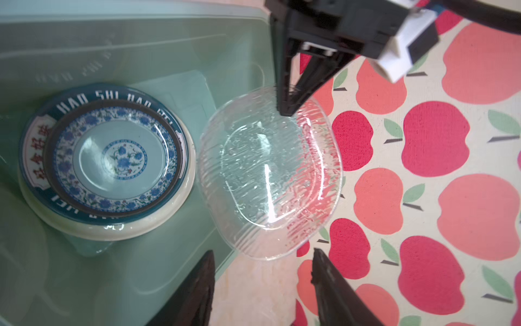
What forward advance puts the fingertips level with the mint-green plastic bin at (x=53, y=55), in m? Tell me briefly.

0.120 metres along the approach axis.

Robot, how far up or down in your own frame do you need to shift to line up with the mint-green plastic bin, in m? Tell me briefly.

Estimate: 0.092 metres up.

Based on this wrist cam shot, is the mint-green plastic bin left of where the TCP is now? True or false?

True

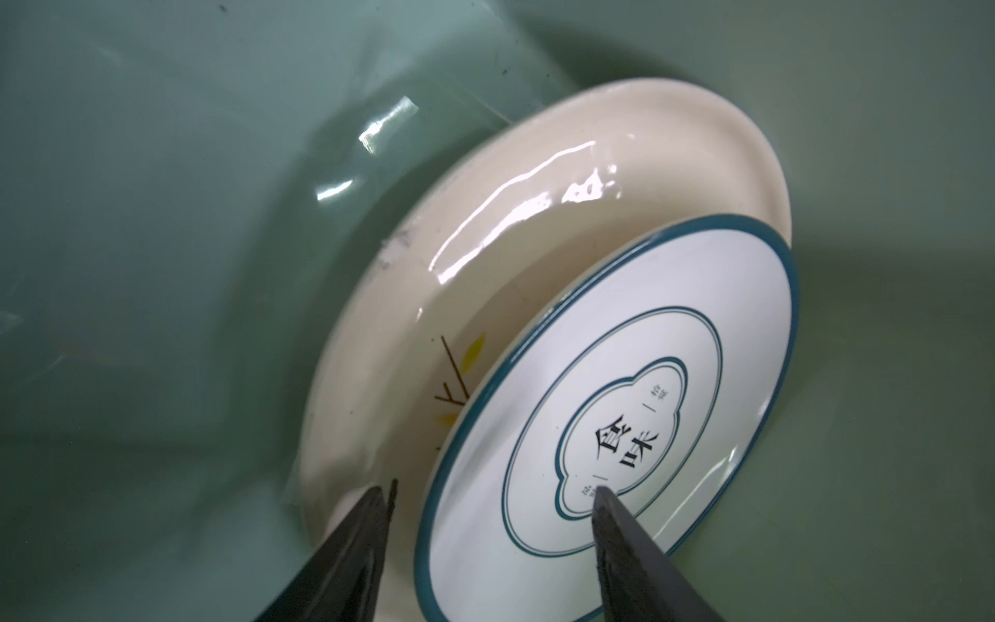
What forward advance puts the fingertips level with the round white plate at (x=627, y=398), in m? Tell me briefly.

0.041 metres along the approach axis.

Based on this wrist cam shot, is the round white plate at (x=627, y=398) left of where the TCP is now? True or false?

False

